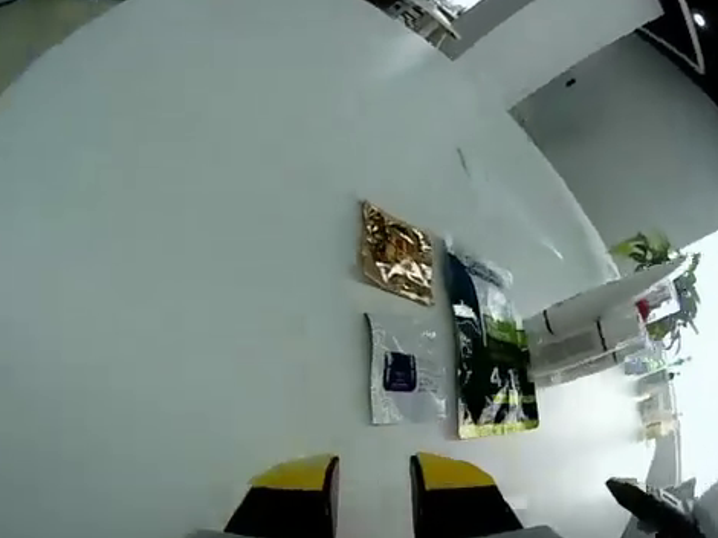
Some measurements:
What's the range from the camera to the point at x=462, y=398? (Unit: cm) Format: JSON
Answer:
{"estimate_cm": 19.1}
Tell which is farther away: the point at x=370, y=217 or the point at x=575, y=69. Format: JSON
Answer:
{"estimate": "point at x=575, y=69"}
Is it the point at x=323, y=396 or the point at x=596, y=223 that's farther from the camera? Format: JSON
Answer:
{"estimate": "point at x=596, y=223"}
